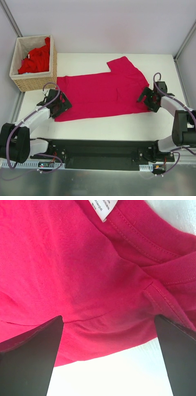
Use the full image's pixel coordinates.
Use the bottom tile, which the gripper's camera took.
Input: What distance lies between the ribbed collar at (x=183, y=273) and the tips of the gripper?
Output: Distance is 74 mm.
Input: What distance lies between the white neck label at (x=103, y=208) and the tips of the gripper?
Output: Distance is 92 mm.
